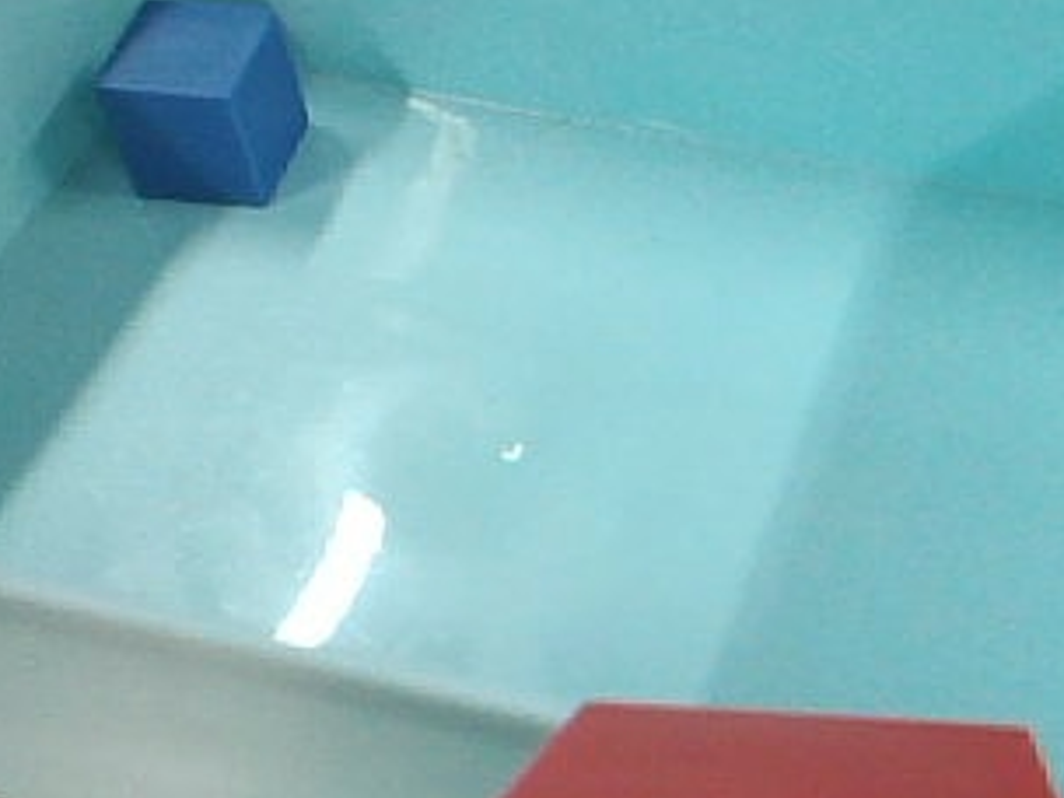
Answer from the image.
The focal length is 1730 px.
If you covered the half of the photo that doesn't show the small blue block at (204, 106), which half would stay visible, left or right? left
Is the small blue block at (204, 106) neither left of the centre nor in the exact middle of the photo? no
